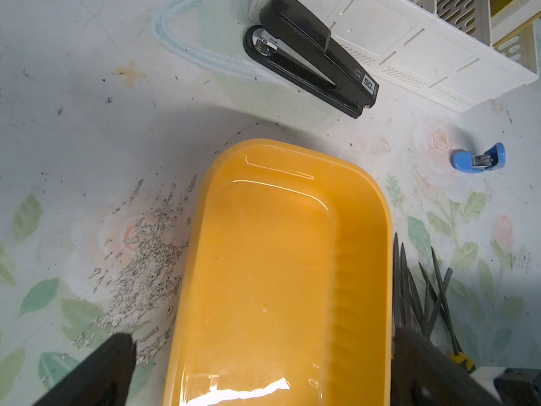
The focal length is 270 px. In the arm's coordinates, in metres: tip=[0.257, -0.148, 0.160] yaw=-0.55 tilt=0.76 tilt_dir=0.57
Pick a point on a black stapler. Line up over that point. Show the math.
Black stapler: pixel (318, 66)
Spot straight below the gripper: (196, 278)
Gap right in the picture ≈ 0.106 m
Gap up in the picture ≈ 0.188 m
Picture right, in the arm's axes = (cos(yaw), sin(yaw)) = (cos(-0.55), sin(-0.55)) = (0.853, -0.523)
Picture up, in the arm's axes = (-sin(yaw), cos(yaw)) = (0.523, 0.853)
Move = gap right × picture right + gap up × picture up = 0.106 × (0.853, -0.523) + 0.188 × (0.523, 0.853) = (0.189, 0.105) m
Target = tip + move = (0.257, -0.148) + (0.189, 0.105) = (0.446, -0.043) m
Length of the move = √(0.189² + 0.105²) = 0.216 m
Lined up to begin with (within 0.02 m)? 0.216 ≥ 0.02, so no
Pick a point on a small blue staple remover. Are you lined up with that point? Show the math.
Small blue staple remover: pixel (468, 163)
Spot straight below the gripper: (196, 278)
Gap right in the picture ≈ 0.349 m
Gap up in the picture ≈ 0.120 m
Picture right, in the arm's axes = (cos(yaw), sin(yaw)) = (cos(-0.55), sin(-0.55)) = (0.853, -0.523)
Picture up, in the arm's axes = (-sin(yaw), cos(yaw)) = (0.523, 0.853)
Move = gap right × picture right + gap up × picture up = 0.349 × (0.853, -0.523) + 0.120 × (0.523, 0.853) = (0.360, -0.080) m
Target = tip + move = (0.257, -0.148) + (0.360, -0.080) = (0.617, -0.228) m
Length of the move = √(0.360² + (-0.080)²) = 0.369 m
Lined up (within 0.02 m)? 0.369 ≥ 0.02, so no
